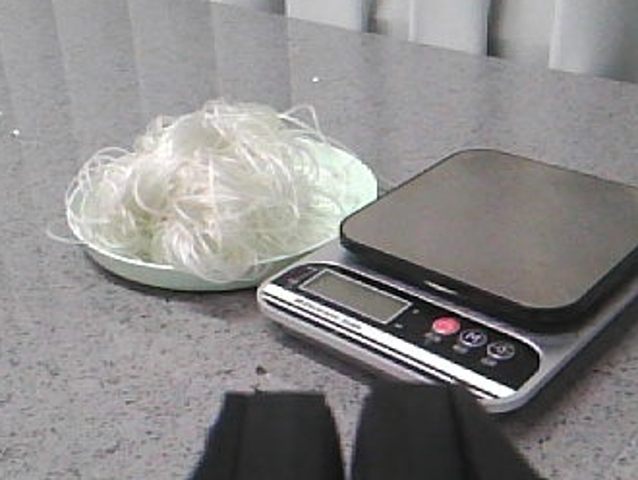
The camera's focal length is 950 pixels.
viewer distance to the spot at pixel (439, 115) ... 73.2 cm
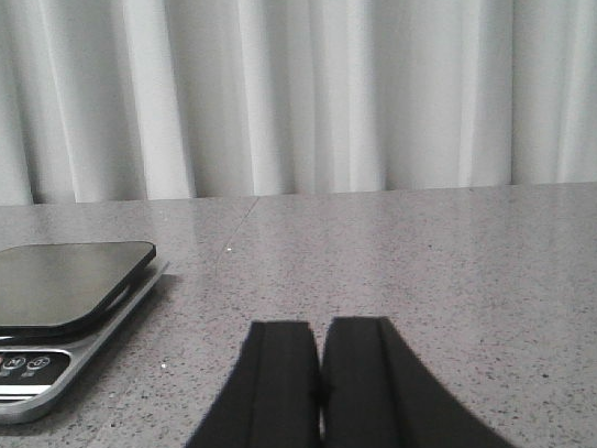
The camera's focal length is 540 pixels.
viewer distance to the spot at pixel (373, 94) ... 67.9 cm
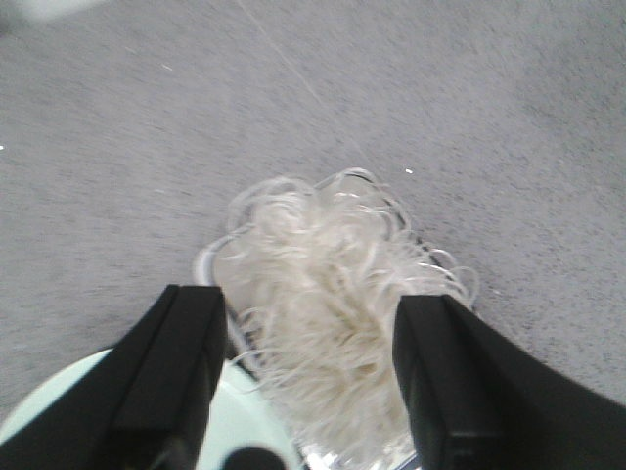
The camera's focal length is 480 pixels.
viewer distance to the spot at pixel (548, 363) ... 33.9 cm
